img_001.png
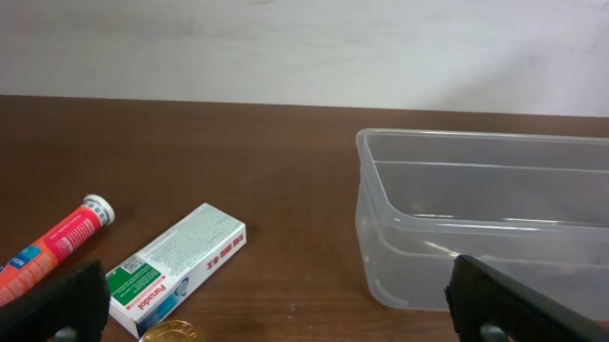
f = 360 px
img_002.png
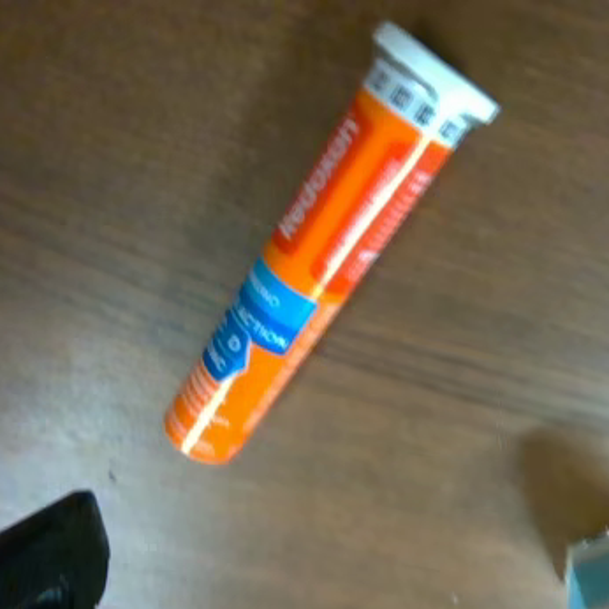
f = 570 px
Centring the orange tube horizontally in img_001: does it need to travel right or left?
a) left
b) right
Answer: b
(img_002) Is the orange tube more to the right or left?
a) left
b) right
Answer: b
